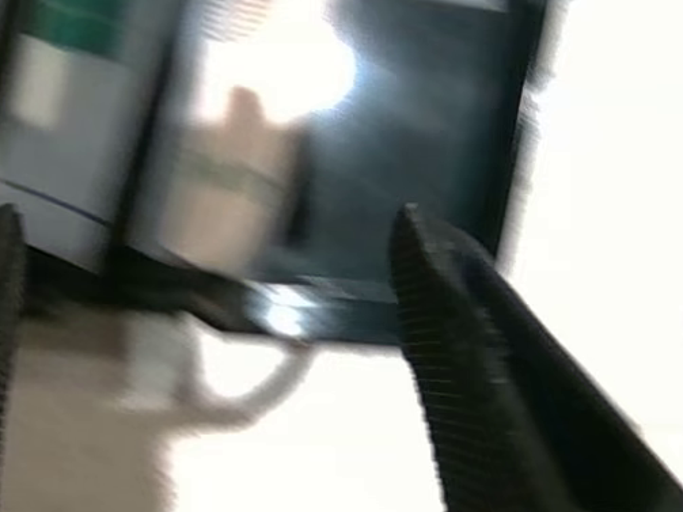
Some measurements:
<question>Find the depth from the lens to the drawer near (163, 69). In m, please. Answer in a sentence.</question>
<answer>From the lens, the drawer near (163, 69) is about 0.251 meters away.</answer>
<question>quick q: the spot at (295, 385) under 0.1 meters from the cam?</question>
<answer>no</answer>
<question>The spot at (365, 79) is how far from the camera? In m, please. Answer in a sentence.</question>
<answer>The camera's distance to the spot at (365, 79) comes out to 0.266 meters.</answer>
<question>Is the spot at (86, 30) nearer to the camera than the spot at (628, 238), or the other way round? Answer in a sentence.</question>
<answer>When the spot at (628, 238) and the spot at (86, 30) are compared by distance to the camera, the closer is the spot at (86, 30).</answer>
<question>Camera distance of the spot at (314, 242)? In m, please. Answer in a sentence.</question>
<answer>Measured from the camera, the spot at (314, 242) is 0.275 meters away.</answer>
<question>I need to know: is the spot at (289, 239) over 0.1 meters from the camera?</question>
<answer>yes</answer>
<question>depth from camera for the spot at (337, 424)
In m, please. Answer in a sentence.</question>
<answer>Seen from the camera, the spot at (337, 424) lies at a depth of 0.305 meters.</answer>
